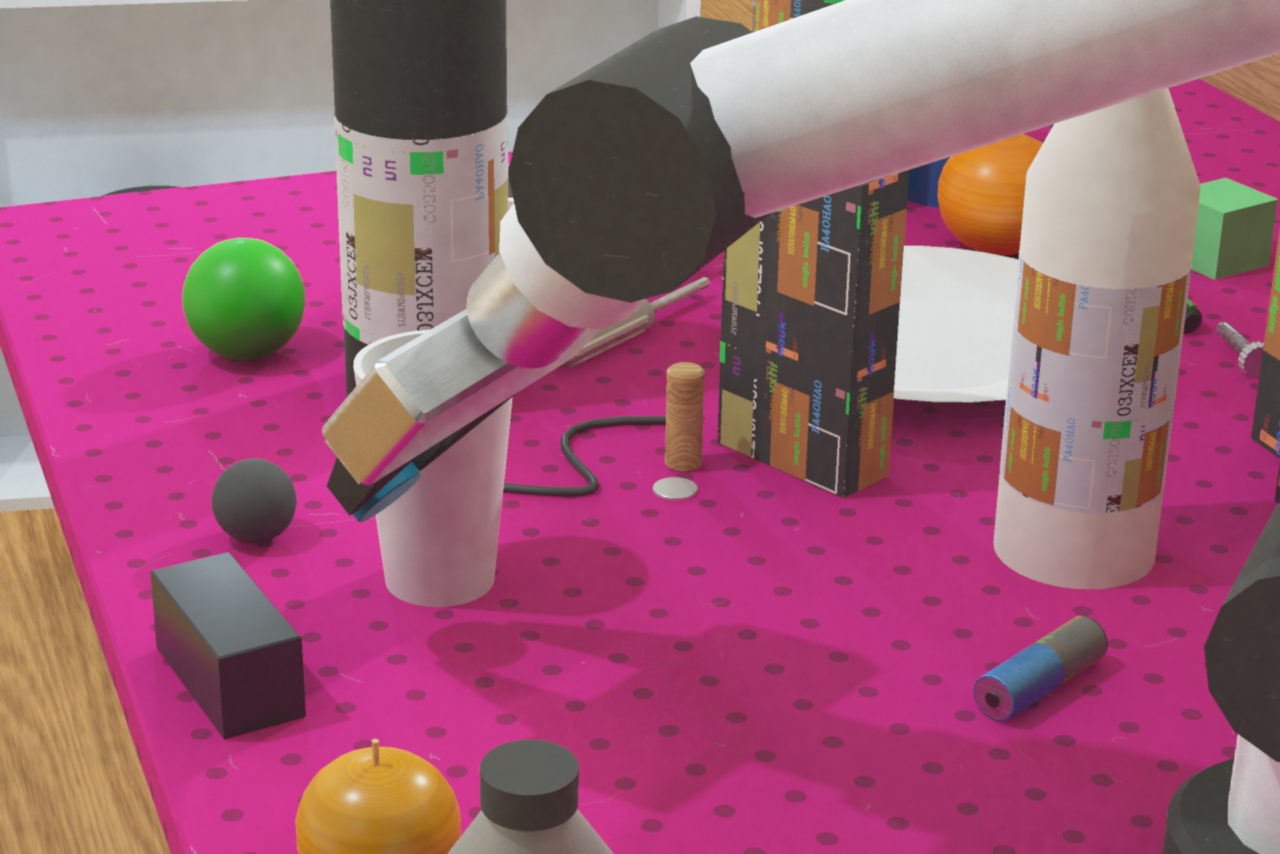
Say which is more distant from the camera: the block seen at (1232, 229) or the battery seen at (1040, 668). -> The block.
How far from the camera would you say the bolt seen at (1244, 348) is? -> 133.4 centimetres.
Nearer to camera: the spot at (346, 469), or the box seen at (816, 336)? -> The spot at (346, 469).
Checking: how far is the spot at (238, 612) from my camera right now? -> 101.4 centimetres.
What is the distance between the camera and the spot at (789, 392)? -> 120.4 centimetres.
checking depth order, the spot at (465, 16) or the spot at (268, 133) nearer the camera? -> The spot at (465, 16).
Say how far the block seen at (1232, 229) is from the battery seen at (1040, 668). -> 51.9 centimetres.
